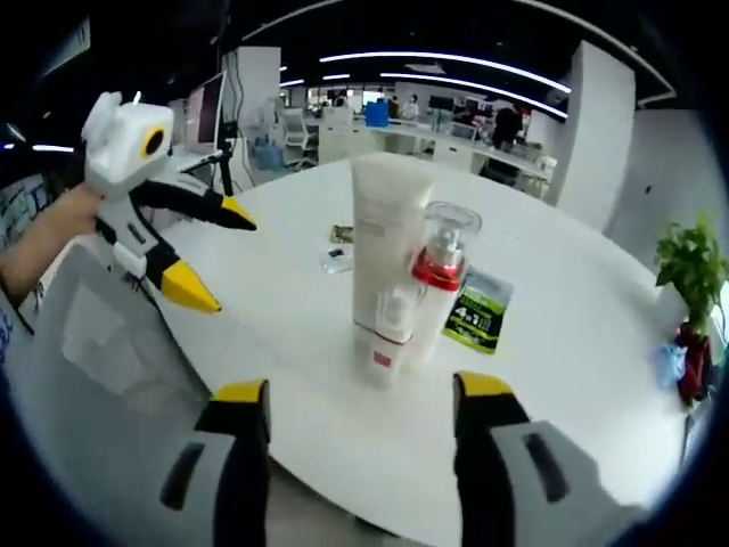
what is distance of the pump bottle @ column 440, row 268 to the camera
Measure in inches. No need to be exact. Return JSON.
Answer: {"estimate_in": 6}
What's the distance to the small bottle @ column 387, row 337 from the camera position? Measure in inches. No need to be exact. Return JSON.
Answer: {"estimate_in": 7}
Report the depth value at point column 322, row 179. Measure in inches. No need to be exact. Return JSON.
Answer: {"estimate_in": 27}
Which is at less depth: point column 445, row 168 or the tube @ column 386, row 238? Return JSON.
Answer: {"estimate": "tube @ column 386, row 238"}
